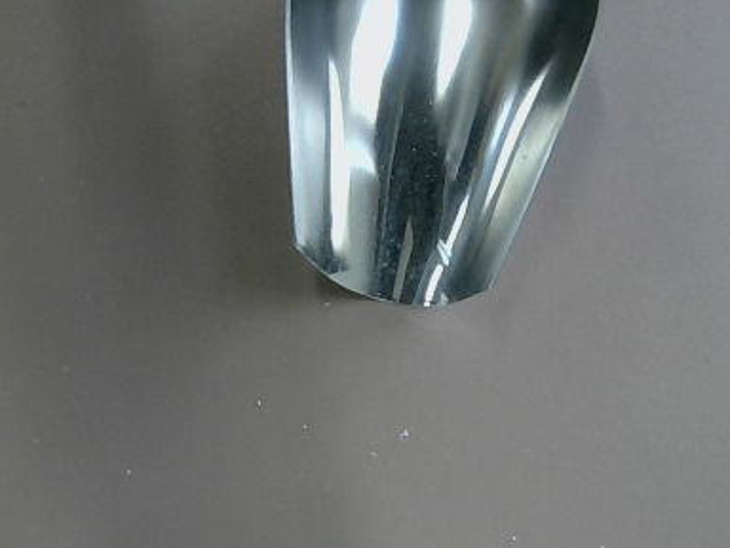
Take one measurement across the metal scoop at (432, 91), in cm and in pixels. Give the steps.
Real size ~ 9.1 cm
Endpoints: (289, 91), (573, 91)
Apparent size = 573 - 289 = 284 px
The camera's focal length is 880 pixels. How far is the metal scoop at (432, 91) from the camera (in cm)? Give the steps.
Distance = focal length * real size / apparent size = 880 * 9.1 / 284 = 28.2 cm
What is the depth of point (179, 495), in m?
0.32
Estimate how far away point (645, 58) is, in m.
0.31
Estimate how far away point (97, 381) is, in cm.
31.9
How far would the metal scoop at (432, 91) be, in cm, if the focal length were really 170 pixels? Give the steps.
Distance = focal length * real size / apparent size = 170 * 9.1 / 284 = 5.4 cm
